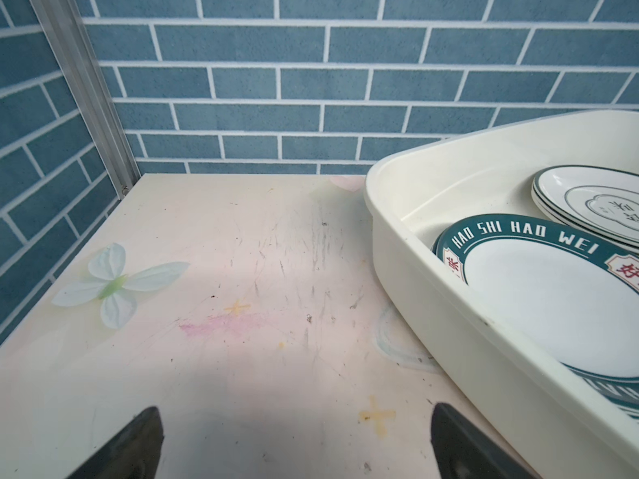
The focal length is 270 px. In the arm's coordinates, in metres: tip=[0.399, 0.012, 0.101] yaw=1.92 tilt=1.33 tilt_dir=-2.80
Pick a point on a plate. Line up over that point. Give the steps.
Plate: at (596, 305)
Where the gripper would land: below the image
Gap right in the image ≈ 0.242 m
Gap up in the image ≈ 0.099 m
Image right, in the arm's axes = (cos(yaw), sin(yaw)) = (cos(1.92), sin(1.92)) = (-0.342, 0.940)
Image up, in the arm's axes = (-sin(yaw), cos(yaw)) = (-0.940, -0.342)
Move = gap right × image right + gap up × image up = 0.242 × (-0.342, 0.940) + 0.099 × (-0.940, -0.342) = (-0.176, 0.194) m
Target = tip + move = (0.399, 0.012) + (-0.176, 0.194) = (0.223, 0.206) m
Distance to move = √((-0.176)² + 0.194²) = 0.262 m
Lined up before moving (within 0.02 m)? 0.262 ≥ 0.02, so no
